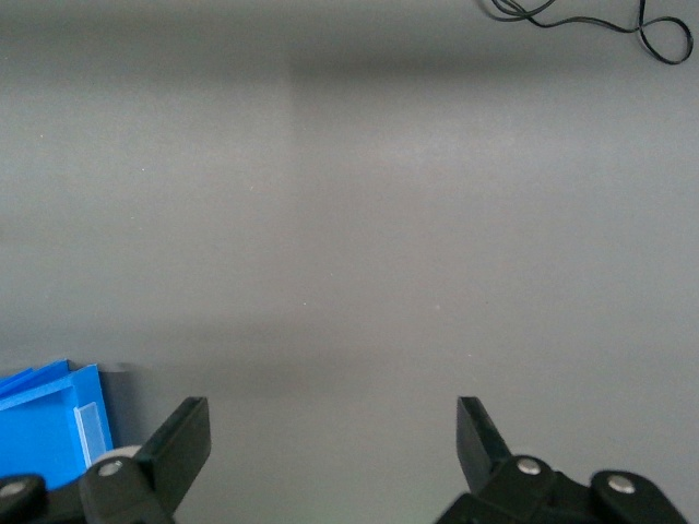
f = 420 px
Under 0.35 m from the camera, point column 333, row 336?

nope

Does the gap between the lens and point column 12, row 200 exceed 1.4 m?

nope

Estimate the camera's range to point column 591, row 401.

0.621 m

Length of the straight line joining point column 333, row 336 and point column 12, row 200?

0.499 m

